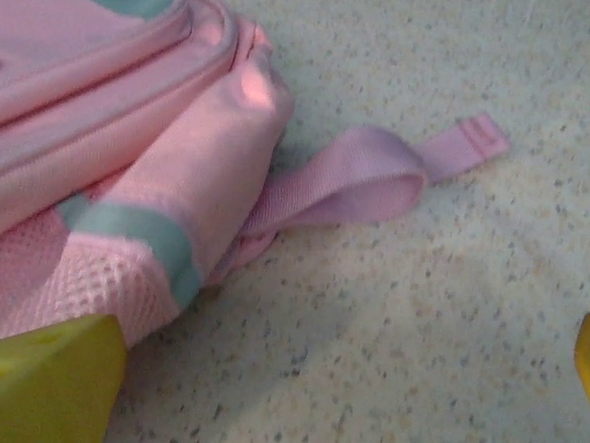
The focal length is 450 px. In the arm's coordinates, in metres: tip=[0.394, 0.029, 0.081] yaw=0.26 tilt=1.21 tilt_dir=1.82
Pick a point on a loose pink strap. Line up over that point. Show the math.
Loose pink strap: pixel (353, 183)
Where the gripper would land: (345, 427)
Error right in the picture ≈ 0.003 m
Error up in the picture ≈ 0.072 m
Picture right, in the arm's axes = (cos(yaw), sin(yaw)) = (cos(0.26), sin(0.26)) = (0.966, 0.257)
Picture up, in the arm's axes = (-sin(yaw), cos(yaw)) = (-0.257, 0.966)
Move = error right × picture right + error up × picture up = 0.003 × (0.966, 0.257) + 0.072 × (-0.257, 0.966) = (-0.016, 0.070) m
Goal = tip + move = (0.394, 0.029) + (-0.016, 0.070) = (0.378, 0.099) m
Length of the move = √((-0.016)² + 0.070²) = 0.072 m
Already lined up (within 0.02 m)? 0.072 ≥ 0.02, so no
